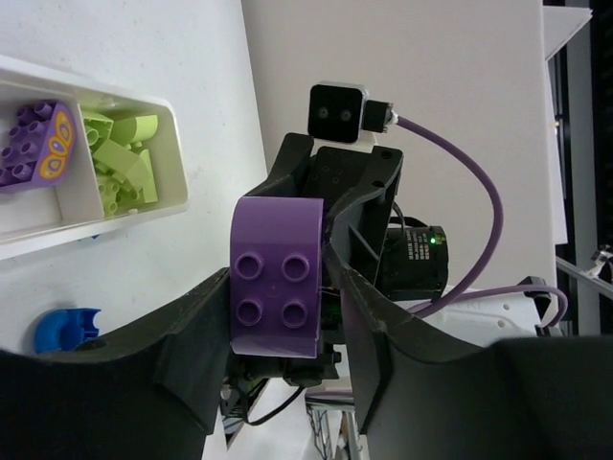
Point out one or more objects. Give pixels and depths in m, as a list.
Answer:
- white tray (172, 134): 0.336 m

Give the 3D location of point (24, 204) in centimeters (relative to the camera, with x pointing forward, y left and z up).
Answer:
(25.0, 19.2, 2.1)

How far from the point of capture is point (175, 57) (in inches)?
18.32

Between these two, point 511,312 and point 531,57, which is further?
point 531,57

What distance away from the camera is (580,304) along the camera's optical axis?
10.632 feet

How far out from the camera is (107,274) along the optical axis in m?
0.320

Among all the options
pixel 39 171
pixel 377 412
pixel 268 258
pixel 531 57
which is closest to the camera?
pixel 377 412

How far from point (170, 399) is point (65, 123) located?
0.801 feet

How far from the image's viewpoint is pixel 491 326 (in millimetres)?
383

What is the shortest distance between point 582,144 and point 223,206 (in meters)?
3.490

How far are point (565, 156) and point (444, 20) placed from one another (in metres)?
3.044

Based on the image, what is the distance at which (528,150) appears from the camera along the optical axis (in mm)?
700

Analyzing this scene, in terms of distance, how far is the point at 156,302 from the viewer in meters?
0.380

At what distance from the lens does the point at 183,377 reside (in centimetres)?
8.4

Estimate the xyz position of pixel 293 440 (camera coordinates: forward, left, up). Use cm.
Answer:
(73.0, 2.9, -40.2)

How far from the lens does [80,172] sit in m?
0.263

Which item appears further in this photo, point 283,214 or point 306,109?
point 306,109

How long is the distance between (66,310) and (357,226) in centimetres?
21.7
